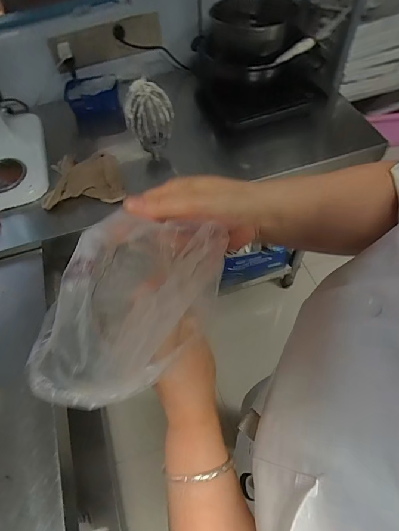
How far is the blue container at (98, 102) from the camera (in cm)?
114.5
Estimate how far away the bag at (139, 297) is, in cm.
24.6
